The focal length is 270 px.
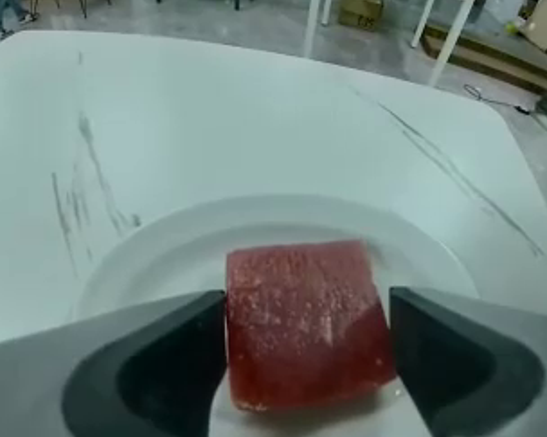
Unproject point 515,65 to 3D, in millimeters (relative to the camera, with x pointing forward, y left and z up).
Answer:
(1787, -2419, 1417)

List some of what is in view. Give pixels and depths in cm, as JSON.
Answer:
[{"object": "plate", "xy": [414, 256], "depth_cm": 14.5}]

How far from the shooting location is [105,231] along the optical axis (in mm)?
147

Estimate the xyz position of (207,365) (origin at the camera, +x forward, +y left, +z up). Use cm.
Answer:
(8.9, 2.2, -4.9)

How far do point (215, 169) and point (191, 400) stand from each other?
0.129 m

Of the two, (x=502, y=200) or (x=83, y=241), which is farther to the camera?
(x=502, y=200)

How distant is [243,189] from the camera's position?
16.7 centimetres

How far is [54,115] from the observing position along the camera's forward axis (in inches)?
7.53

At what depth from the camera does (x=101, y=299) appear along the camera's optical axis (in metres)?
0.122

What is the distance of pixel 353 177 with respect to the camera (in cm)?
17.6

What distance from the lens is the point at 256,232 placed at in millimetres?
150

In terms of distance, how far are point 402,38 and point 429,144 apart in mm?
2876

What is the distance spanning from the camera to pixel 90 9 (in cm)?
226.0

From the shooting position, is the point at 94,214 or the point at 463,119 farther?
the point at 463,119

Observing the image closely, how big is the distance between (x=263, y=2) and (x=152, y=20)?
1259 mm

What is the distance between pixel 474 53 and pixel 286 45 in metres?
1.830

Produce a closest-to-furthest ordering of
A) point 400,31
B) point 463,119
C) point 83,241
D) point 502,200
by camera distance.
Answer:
1. point 83,241
2. point 502,200
3. point 463,119
4. point 400,31

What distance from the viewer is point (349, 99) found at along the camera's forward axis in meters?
0.219
